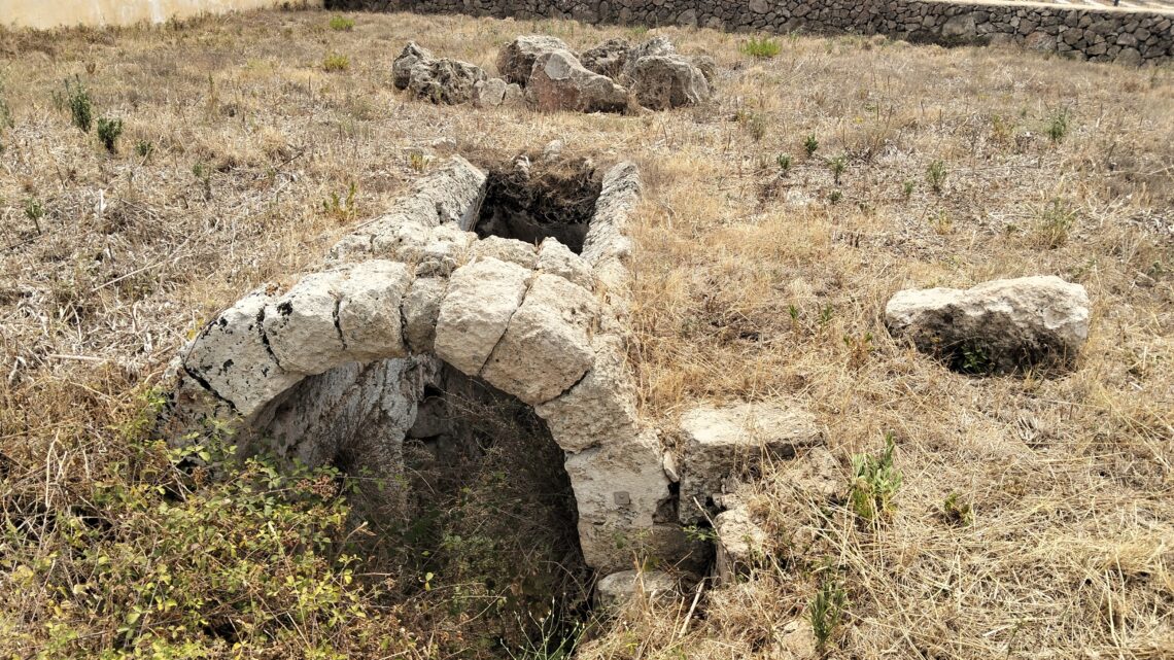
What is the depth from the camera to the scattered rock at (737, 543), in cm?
359.8
